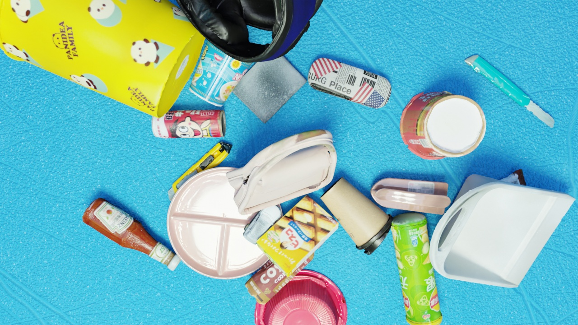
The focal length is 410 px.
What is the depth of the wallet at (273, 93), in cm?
80.8
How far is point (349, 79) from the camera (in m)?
0.77
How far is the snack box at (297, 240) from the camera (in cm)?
79.4
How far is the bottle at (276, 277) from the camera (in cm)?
82.3
